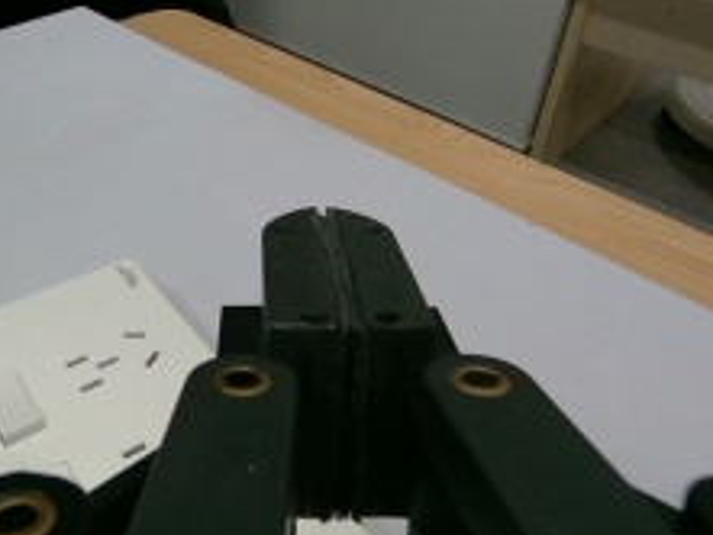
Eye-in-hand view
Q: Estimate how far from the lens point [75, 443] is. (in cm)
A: Roughly 21.3 cm.
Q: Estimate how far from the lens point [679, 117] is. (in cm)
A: Roughly 173.6 cm.
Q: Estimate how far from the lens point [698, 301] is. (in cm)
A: Roughly 37.7 cm.
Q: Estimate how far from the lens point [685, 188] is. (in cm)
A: Roughly 161.1 cm.
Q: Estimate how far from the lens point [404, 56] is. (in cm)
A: Roughly 156.0 cm.
